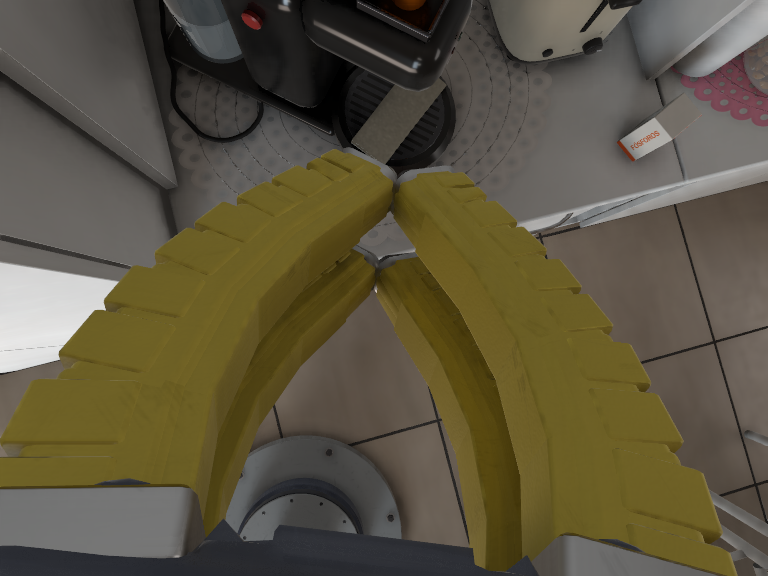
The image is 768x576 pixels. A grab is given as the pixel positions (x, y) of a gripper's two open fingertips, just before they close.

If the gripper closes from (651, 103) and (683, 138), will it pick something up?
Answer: Yes

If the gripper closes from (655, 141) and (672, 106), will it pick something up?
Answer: No

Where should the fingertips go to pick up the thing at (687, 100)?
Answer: [[646, 108], [675, 143]]

